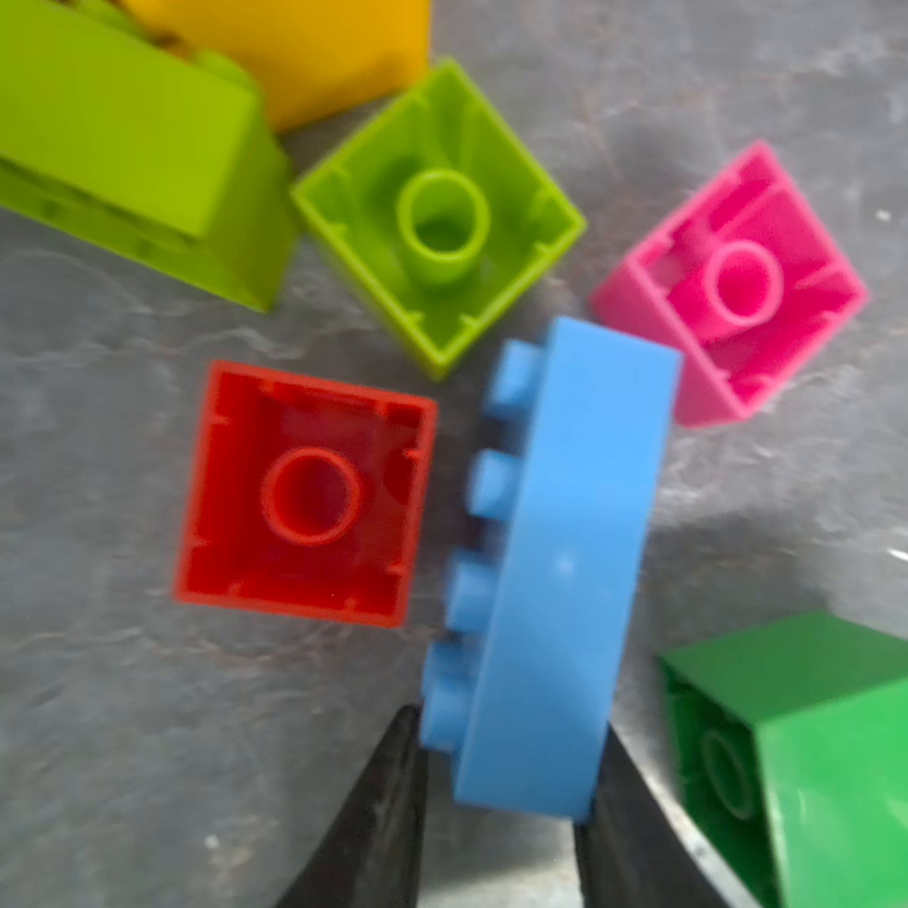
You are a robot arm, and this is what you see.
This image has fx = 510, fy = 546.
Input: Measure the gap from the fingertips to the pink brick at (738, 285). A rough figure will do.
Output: 0.09 m
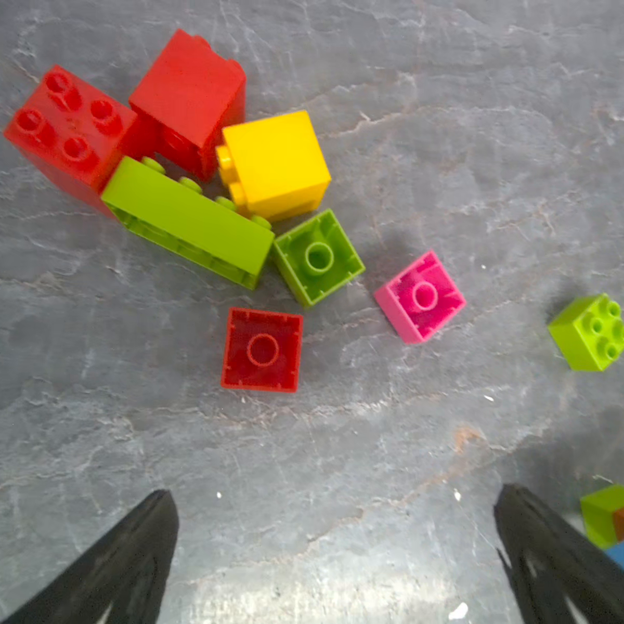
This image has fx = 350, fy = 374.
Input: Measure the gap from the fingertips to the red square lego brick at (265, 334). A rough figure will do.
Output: 0.08 m
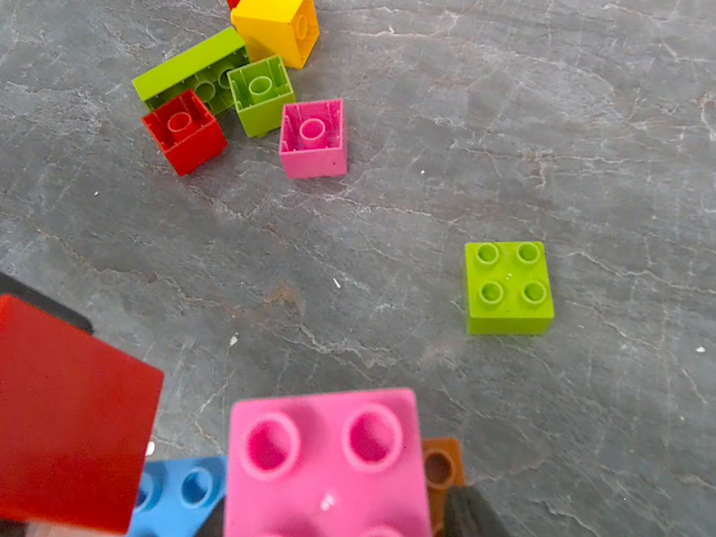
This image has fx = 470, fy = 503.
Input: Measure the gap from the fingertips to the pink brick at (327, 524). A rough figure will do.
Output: 0.03 m
